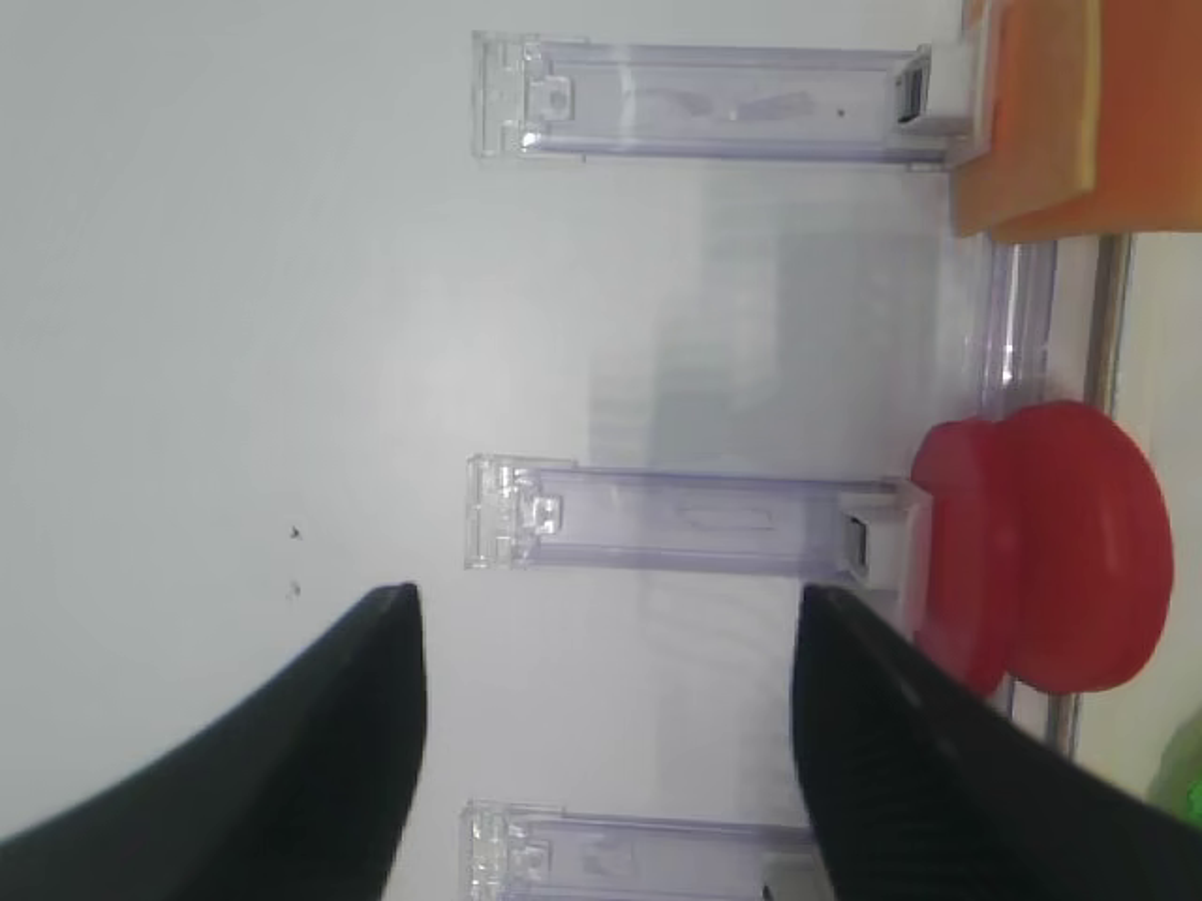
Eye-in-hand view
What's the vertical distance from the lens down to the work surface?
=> around 31.2 cm
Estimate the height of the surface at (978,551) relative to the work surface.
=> around 7.6 cm
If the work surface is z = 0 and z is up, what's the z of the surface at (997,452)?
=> around 6.7 cm
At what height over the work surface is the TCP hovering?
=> around 19.5 cm
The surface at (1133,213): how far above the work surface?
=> around 7.6 cm
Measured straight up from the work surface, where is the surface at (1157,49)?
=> around 8.6 cm
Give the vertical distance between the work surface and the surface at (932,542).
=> around 5.0 cm
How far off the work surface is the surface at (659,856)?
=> around 0.0 cm
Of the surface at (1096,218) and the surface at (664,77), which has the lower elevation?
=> the surface at (664,77)
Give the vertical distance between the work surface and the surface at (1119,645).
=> around 7.7 cm
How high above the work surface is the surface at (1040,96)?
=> around 7.0 cm
